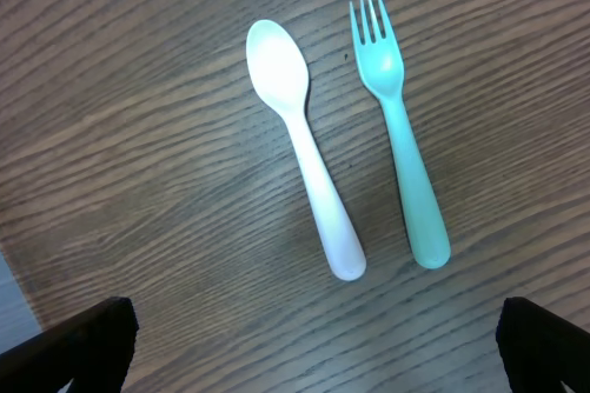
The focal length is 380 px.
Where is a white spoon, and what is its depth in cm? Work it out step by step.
Location: (279, 73)
Endpoints: (263, 21), (342, 279)
Apparent span = sqrt((342 - 263)^2 + (279 - 21)^2) = 270 px
Actual span: about 15.8 cm
Depth = focal length * actual span / apparent span = 380 * 15.8 / 270 = 22.2 cm
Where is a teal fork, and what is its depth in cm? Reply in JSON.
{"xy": [378, 53], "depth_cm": 21.6}
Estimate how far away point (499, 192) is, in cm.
22.5
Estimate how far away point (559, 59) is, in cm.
21.5
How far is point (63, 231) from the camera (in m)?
0.248
